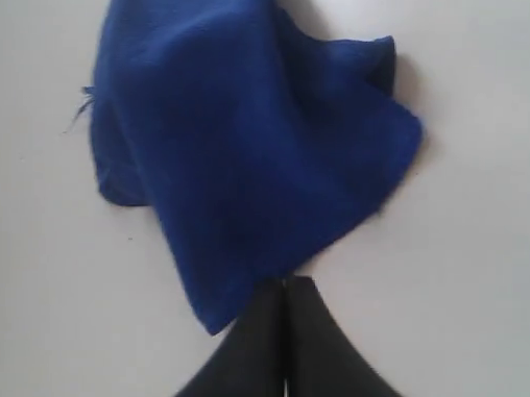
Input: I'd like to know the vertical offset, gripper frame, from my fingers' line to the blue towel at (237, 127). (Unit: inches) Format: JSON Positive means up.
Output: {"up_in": 0.2}
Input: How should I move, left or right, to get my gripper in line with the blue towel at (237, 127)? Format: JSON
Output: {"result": "left"}
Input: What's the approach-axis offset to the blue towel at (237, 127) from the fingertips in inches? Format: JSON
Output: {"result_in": 5.8}
